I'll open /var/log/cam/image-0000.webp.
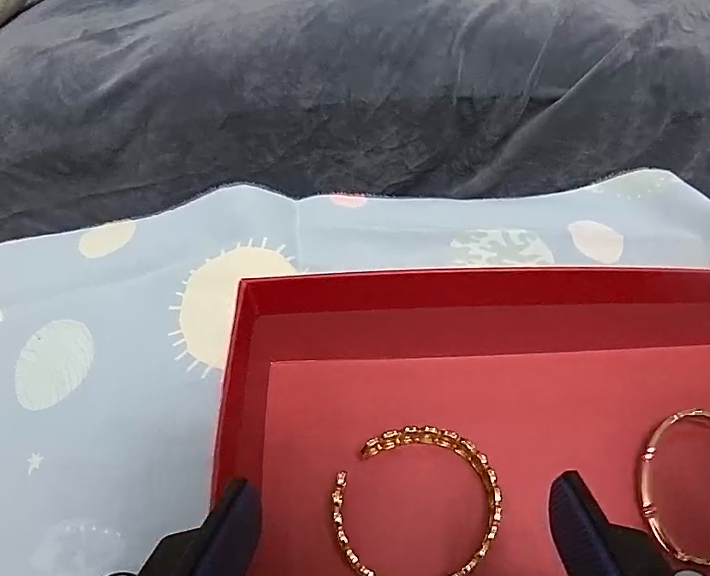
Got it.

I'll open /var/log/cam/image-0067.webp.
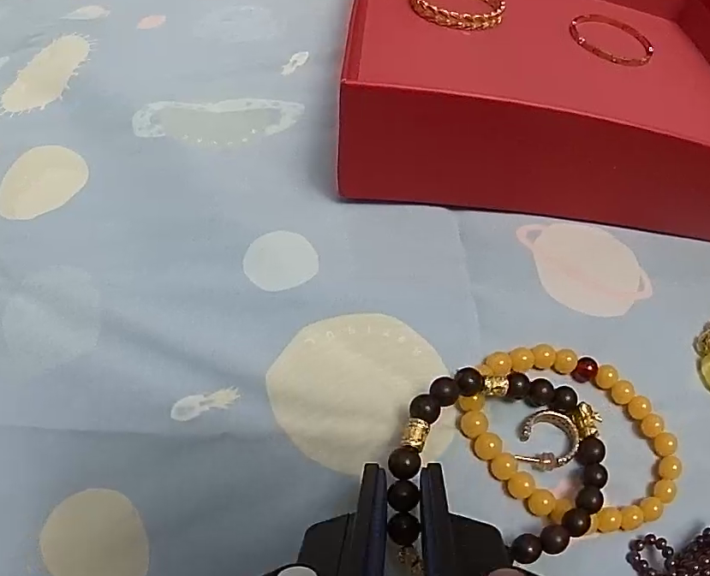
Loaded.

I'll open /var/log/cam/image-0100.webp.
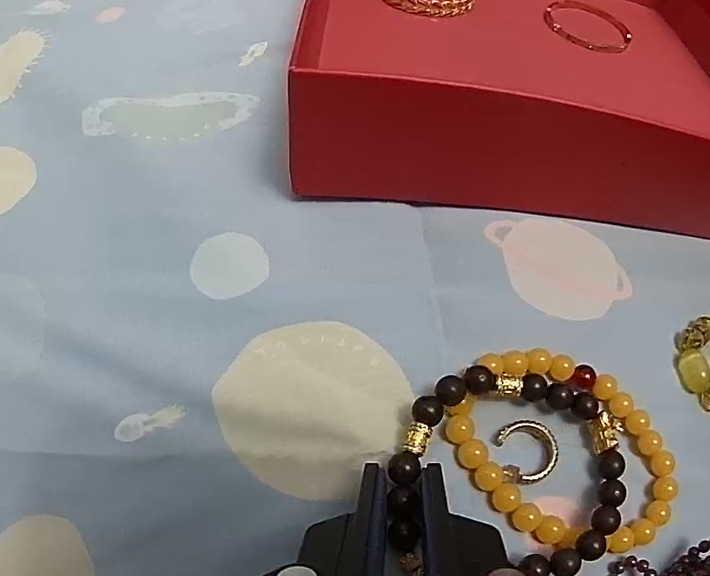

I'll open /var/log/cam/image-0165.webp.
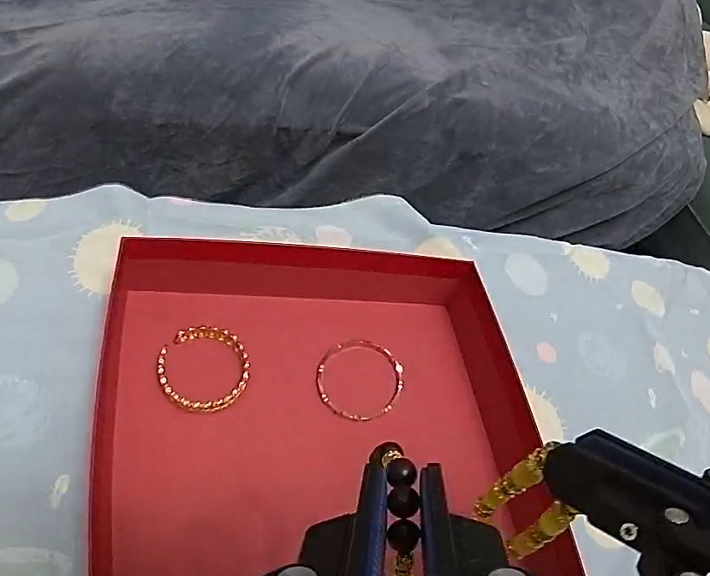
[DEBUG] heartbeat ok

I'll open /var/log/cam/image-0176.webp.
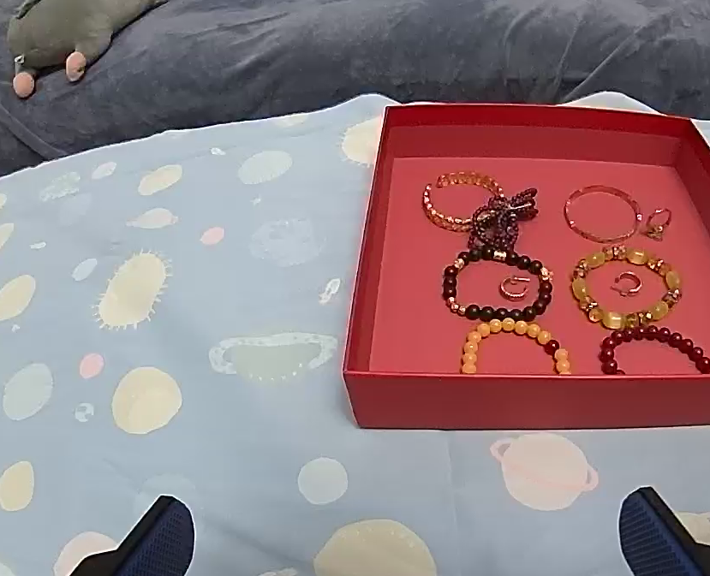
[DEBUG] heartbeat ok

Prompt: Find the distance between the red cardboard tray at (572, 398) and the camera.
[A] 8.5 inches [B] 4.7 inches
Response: A

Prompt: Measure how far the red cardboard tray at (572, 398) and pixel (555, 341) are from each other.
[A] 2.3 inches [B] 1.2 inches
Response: A

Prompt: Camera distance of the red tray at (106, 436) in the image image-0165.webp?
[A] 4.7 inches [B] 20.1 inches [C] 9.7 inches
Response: C

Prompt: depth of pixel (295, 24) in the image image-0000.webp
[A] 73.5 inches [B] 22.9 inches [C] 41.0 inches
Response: B

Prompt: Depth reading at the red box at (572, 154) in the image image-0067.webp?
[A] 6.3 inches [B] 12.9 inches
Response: A

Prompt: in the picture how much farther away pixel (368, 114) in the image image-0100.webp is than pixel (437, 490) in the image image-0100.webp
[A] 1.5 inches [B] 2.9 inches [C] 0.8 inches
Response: A

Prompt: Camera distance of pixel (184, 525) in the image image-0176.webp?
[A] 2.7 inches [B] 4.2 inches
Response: B

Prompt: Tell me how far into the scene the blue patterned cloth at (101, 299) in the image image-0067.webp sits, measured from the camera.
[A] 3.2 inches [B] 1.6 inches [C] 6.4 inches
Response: C

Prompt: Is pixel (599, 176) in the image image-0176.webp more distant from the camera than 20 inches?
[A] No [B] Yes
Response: A

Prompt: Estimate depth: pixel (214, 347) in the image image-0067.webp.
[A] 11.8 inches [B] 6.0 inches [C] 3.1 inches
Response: B

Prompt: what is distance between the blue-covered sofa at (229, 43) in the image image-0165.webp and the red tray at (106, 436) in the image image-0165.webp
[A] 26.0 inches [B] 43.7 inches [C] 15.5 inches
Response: A

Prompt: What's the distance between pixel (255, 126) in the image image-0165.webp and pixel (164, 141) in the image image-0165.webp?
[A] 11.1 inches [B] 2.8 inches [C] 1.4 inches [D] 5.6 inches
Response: D

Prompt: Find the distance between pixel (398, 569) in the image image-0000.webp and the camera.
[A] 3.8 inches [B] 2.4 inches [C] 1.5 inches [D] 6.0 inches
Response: D

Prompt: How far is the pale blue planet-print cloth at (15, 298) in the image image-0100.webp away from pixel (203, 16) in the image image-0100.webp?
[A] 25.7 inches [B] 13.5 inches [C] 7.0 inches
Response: C

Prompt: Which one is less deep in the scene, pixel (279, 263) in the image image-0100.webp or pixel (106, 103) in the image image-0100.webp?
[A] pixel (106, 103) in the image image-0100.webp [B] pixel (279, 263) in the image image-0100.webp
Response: B

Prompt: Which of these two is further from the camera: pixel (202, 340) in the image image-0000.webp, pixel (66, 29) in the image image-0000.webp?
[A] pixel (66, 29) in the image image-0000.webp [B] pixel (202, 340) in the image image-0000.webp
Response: A

